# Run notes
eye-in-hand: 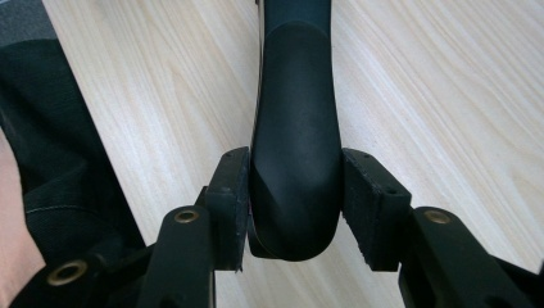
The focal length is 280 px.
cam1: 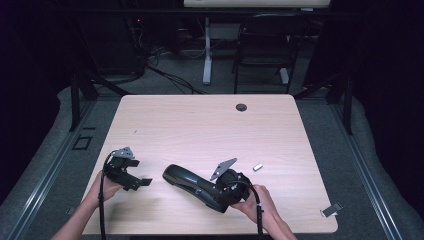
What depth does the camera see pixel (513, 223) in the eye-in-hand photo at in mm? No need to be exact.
185

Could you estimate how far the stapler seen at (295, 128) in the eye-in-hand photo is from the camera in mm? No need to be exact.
103

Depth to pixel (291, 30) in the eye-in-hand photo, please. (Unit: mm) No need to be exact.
132

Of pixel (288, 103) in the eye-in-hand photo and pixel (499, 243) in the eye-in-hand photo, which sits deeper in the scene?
pixel (499, 243) in the eye-in-hand photo

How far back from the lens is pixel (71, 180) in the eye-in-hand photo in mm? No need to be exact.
198

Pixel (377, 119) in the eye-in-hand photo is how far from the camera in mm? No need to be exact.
202

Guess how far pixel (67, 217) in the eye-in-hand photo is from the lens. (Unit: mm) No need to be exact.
188

